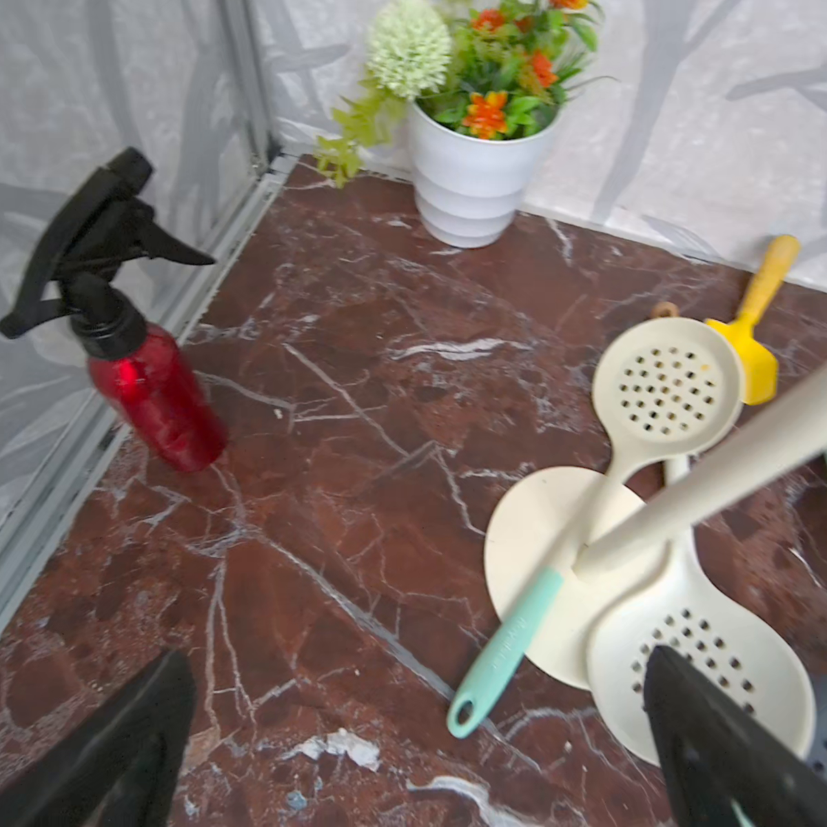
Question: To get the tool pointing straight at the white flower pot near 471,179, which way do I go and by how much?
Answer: Right: 0.042 m, up: 0.075 m.

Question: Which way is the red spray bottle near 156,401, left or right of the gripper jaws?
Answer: Left.

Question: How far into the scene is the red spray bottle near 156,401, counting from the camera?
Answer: 0.266 m.

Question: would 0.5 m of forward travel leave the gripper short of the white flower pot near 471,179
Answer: No.

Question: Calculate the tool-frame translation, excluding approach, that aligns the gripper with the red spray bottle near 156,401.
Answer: Left: 0.151 m, down: 0.027 m.

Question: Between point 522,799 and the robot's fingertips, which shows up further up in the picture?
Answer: The robot's fingertips.

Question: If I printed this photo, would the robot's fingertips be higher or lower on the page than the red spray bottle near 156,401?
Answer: Lower.

